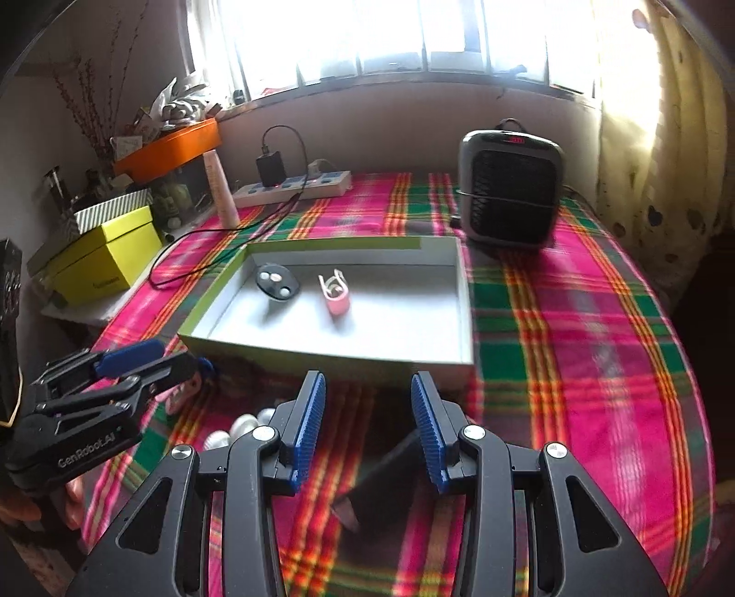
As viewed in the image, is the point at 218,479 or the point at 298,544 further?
the point at 298,544

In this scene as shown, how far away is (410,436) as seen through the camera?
144 millimetres

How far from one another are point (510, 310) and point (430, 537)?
7.66 inches

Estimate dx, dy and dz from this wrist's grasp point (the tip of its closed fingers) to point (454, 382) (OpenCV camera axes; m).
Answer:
(0.058, 0.012, 0.046)

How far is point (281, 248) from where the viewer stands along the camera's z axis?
307 millimetres

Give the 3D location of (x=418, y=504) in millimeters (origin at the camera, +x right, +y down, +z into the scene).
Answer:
(31, 115, 134)

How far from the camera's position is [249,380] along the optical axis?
0.20m

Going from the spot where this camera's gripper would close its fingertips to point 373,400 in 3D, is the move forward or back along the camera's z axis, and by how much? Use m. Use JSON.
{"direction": "forward", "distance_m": 0.060}

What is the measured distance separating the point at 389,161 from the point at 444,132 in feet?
0.46

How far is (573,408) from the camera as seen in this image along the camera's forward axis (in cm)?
15.4

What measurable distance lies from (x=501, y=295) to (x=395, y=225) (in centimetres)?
17.2

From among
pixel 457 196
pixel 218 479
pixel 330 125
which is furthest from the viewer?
pixel 330 125

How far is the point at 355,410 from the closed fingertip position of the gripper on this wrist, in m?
0.07

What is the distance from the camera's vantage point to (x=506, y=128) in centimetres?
45.3

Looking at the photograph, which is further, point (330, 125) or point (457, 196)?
point (330, 125)

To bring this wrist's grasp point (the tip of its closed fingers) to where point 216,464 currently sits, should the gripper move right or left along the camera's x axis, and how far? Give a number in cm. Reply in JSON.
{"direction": "left", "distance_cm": 4.5}

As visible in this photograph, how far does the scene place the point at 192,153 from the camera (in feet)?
1.50

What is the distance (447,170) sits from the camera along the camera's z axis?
1.713 ft

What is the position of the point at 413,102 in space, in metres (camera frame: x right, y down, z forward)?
(0.100, -0.424, 0.466)

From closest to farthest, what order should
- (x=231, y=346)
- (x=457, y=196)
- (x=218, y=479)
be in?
(x=218, y=479) < (x=231, y=346) < (x=457, y=196)

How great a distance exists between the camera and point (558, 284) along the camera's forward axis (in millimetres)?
245

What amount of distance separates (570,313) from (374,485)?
0.743ft

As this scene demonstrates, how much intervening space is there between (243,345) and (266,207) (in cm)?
38.2

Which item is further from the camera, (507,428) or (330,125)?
(330,125)

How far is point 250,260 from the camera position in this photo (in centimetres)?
31.8

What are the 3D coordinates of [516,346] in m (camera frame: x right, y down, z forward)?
(0.122, 0.031, 0.203)

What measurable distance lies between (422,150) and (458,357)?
0.50 meters
